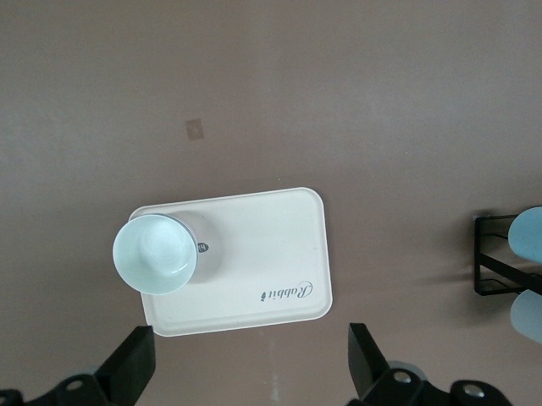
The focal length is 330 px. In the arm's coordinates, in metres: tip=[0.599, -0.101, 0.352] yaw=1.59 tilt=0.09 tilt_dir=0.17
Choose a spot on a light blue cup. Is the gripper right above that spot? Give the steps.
Light blue cup: at (526, 228)
Where the gripper would land: (264, 206)
Offset right in the picture ~ 0.354 m
Offset up in the picture ~ -0.022 m
Picture right, in the arm's axes = (cos(yaw), sin(yaw)) = (cos(1.59), sin(1.59)) = (-0.019, 1.000)
Picture up, in the arm's axes = (-sin(yaw), cos(yaw)) = (-1.000, -0.019)
Move = offset right * picture right + offset up * picture up = 0.354 * (-0.019, 1.000) + (-0.022) * (-1.000, -0.019) = (0.015, 0.354) m
Goal = tip + move = (0.599, -0.101) + (0.015, 0.354) = (0.614, 0.253) m
Distance to move = sqrt(0.015**2 + 0.354**2) = 0.354 m
Lined up (within 0.02 m)? 0.354 >= 0.02, so no
